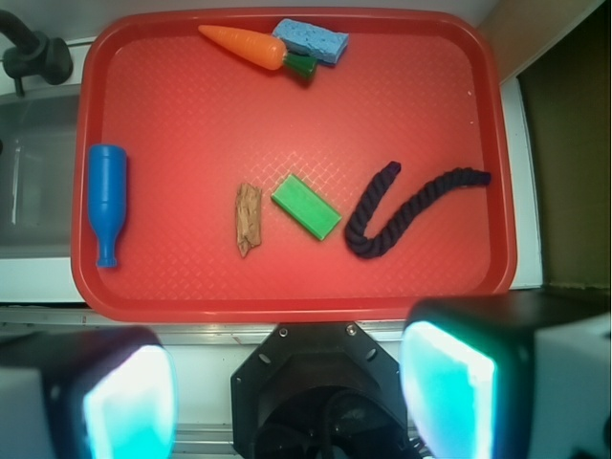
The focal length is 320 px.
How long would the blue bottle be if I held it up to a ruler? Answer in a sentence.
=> The object referred to as the blue bottle is roughly 10.9 cm long.
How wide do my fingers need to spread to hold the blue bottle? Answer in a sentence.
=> The real width of the blue bottle is roughly 3.2 cm.
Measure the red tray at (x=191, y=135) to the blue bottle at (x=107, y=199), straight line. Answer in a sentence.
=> A string stretched from the red tray to the blue bottle would measure 9.6 cm.
